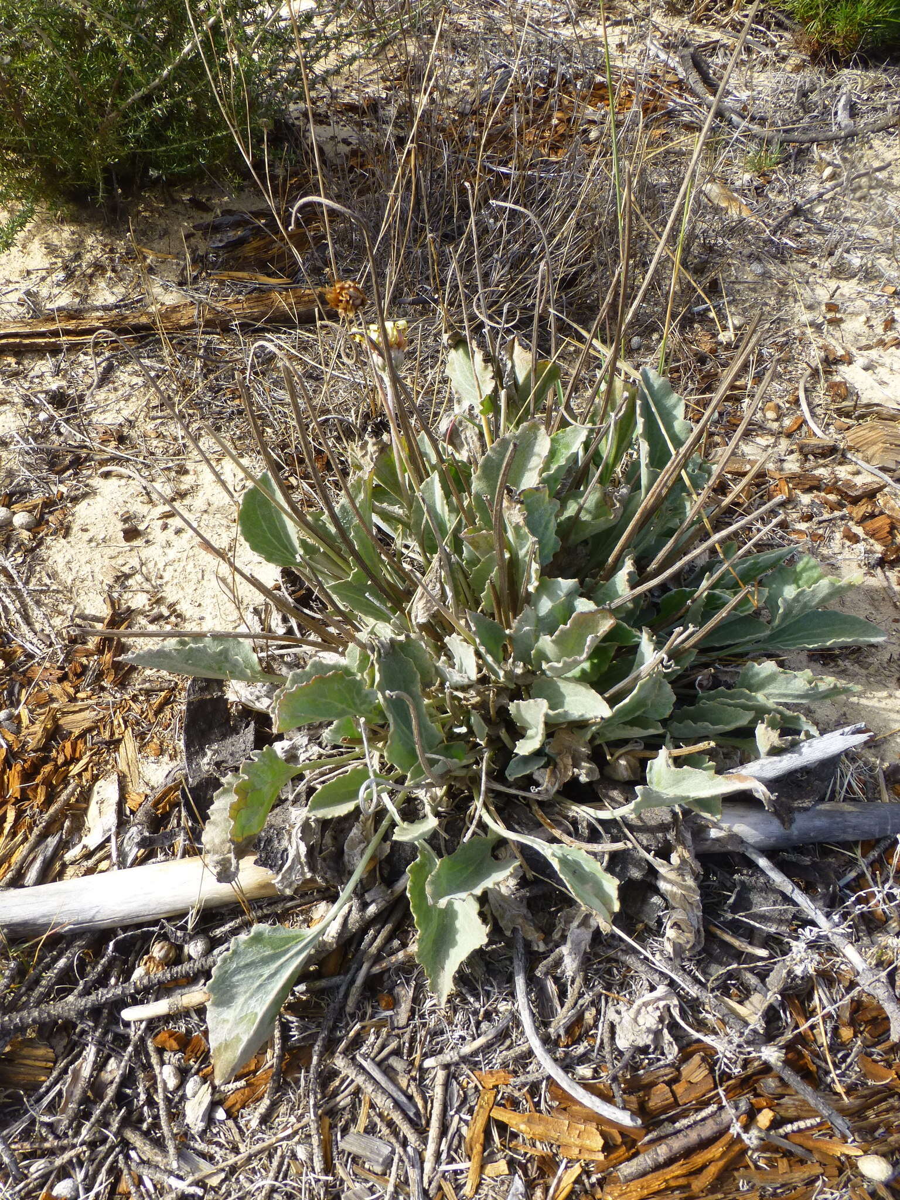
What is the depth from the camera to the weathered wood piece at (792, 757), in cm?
58.1
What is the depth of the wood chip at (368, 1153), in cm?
57.0
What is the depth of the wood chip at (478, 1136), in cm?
57.1
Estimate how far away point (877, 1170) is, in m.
0.541
